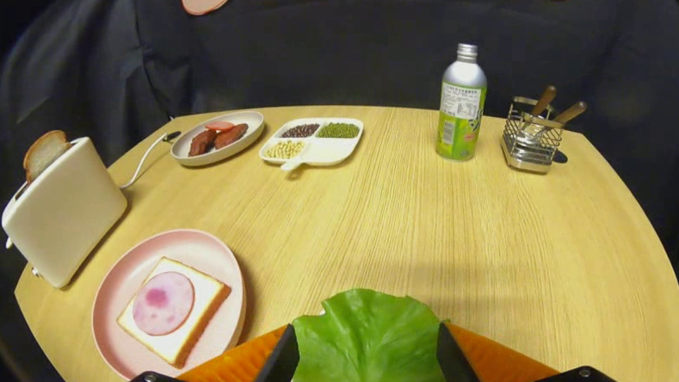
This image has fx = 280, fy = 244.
What distance is the white divided dish @ 336,150 from the camera at?
It's about 42.6 centimetres away.
the bottle @ 462,102 vs the light wooden table @ 455,241, which is further away
The bottle is further away.
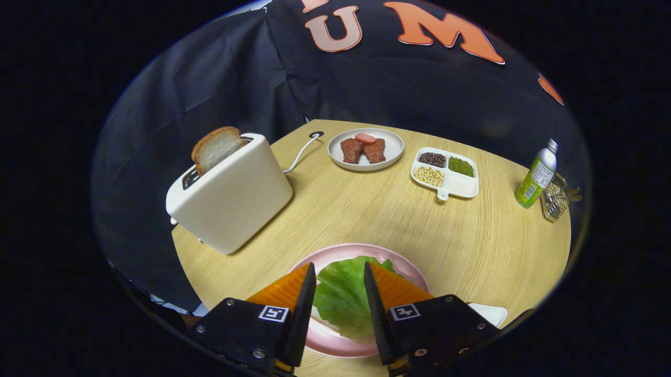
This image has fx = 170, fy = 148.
What distance is pixel 327,234 from the camera at?
It's about 29.3 centimetres away.
the pink plate @ 413,275 vs the table @ 377,215, which is further away
The table is further away.
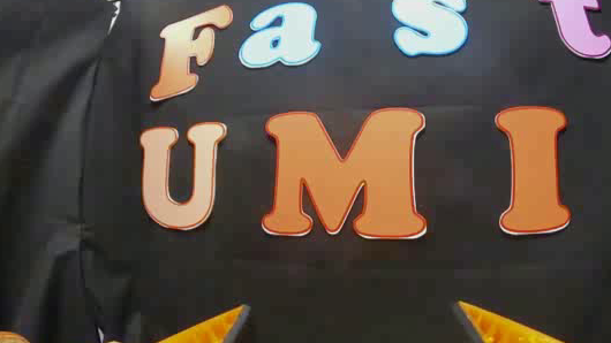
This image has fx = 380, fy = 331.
What distance is pixel 364,168 from the camera at?
It's about 82.1 centimetres away.
pixel 430,338 vs pixel 125,126, which is further away
Pixel 125,126 is further away.
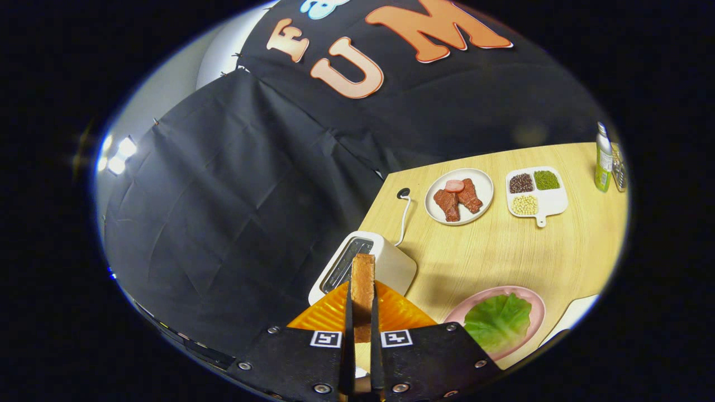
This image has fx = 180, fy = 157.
What distance is the toasted bread slice @ 363,282 from the camera at?
It's about 12.5 centimetres away.
pixel 503,124 vs the white toaster @ 391,262, which is further away
Pixel 503,124 is further away.
